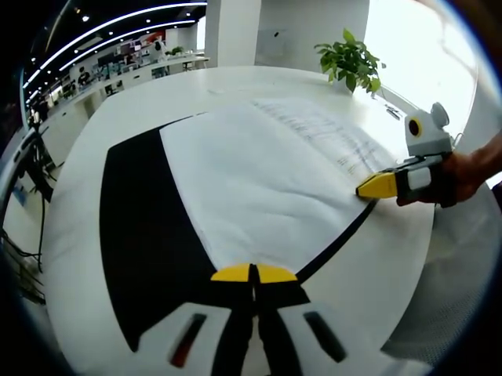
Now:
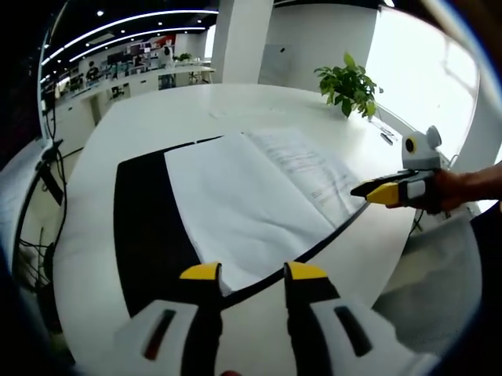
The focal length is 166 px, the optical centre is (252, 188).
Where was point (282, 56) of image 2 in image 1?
[277, 41]
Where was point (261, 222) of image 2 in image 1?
[286, 194]
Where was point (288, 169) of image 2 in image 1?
[305, 135]
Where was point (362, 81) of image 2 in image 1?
[364, 57]
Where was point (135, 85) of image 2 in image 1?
[128, 81]
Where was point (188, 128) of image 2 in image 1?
[186, 104]
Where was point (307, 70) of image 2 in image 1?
[303, 53]
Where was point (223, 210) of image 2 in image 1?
[236, 182]
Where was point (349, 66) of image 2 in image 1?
[349, 41]
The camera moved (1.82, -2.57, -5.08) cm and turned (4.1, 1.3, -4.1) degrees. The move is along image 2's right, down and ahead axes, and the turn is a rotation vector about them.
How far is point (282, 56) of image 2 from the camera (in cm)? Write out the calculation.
Same point in image 1: (277, 41)
Lens distortion: too large to triangulate
Depth by eye ≈ 243.6 cm
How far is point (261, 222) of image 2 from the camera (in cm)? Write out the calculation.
Same point in image 1: (286, 194)
Lens distortion: small
Corrected for the turn = (286, 194) rotated by (-4.1, -1.3, 4.1) degrees = (281, 208)
Parallax in x = 281 - 261 = 20 px
Pixels from centre = 281 - 252 = 29 px
Depth = (focal length · move right - pixels from centre · move ahead) / parallax = (166 · 1.82 - 29 · (-5.08)) / 20 = (302.12 - (-147.32)) / 20 = 449.44 / 20 = 22.5 cm
